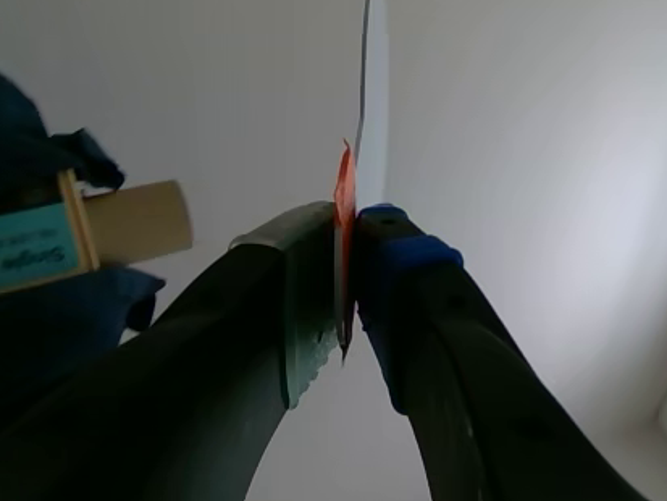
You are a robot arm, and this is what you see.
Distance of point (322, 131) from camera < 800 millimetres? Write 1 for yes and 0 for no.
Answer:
0
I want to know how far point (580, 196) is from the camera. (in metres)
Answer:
1.493 metres.
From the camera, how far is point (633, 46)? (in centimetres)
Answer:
122.9 centimetres.
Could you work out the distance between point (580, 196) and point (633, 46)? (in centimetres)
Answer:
39.6 centimetres.
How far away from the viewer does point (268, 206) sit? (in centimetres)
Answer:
128.2 centimetres.
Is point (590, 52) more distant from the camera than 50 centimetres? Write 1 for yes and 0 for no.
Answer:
1
